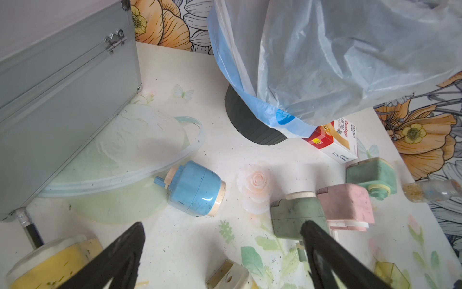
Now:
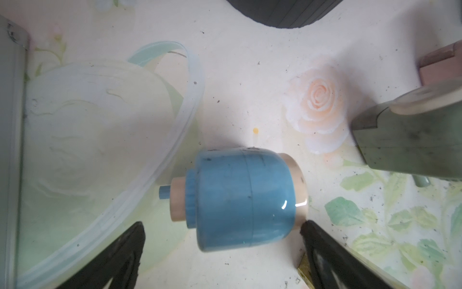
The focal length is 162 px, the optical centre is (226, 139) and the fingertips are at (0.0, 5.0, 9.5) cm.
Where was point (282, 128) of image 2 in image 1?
[232, 185]
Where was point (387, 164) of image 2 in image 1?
[281, 232]
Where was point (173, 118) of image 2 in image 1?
[180, 150]
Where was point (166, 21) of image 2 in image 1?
[199, 112]
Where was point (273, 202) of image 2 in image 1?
[206, 195]
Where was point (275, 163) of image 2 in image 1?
[216, 178]
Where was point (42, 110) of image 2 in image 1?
[125, 116]
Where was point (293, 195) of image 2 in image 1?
[216, 197]
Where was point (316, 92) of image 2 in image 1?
[256, 177]
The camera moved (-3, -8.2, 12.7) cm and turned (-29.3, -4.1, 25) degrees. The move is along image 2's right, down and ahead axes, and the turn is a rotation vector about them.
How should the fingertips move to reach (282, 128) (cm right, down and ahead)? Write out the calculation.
In image 1: (232, 185)
Lens distortion: small
With the camera's turn undone = (232, 185) rotated by (29.3, 4.1, -25) degrees = (244, 93)
Parallax in x = 244 - 282 = -38 px
Pixels from centre = 244 - 226 = 18 px
Depth = (focal length · move right - pixels from centre · move ahead) / parallax = (162 · (-3) - 18 · 12.7) / (-38) = (-486 - 228.6) / (-38) = -714.6 / (-38) = 18.8 cm
Right of the camera = (x - centre x) · depth / focal length = (282 - 226) · 18.8 / 162 = 6.5 cm
Down from the camera = (y - centre y) · depth / focal length = (128 - 139) · 18.8 / 162 = -1.3 cm
Offset = (right, down, depth) - fingertips = (6.5, -1.3, 18.8) - (0.0, 5.0, 9.5) = (6.5, -6.3, 9.3) cm
Between the fingers? no
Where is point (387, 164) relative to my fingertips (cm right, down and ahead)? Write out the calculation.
In image 1: (281, 232)
Lens distortion: small
With the camera's turn undone = (281, 232) rotated by (29.3, 4.1, -25) degrees = (303, 113)
Parallax in x = 303 - 387 = -84 px
Pixels from centre = 303 - 226 = 77 px
Depth = (focal length · move right - pixels from centre · move ahead) / parallax = (162 · (-3) - 77 · 12.7) / (-84) = (-486 - 977.9) / (-84) = -1463.9 / (-84) = 17.4 cm
Right of the camera ≈ 17.3 cm
Down from the camera ≈ 2.5 cm
Offset = (right, down, depth) - fingertips = (17.3, 2.5, 17.4) - (0.0, 5.0, 9.5) = (17.3, -2.5, 7.9) cm
Between the fingers? no
